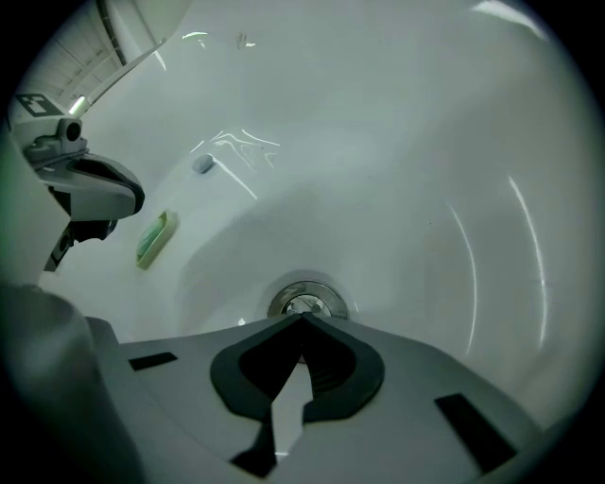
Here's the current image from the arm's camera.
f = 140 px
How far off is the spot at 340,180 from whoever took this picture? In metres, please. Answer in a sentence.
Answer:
Seen from the camera, the spot at 340,180 lies at a depth of 0.164 metres.
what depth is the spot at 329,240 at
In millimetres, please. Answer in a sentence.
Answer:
The camera is separated from the spot at 329,240 by 144 millimetres.
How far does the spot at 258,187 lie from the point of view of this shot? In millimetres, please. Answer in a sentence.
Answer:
The spot at 258,187 appears at a camera distance of 205 millimetres.
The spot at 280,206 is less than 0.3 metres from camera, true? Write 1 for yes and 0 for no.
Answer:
1
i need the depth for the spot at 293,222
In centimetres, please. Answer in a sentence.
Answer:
The z-distance from the camera to the spot at 293,222 is 16.4 centimetres.
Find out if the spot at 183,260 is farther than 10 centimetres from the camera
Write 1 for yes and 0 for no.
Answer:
1
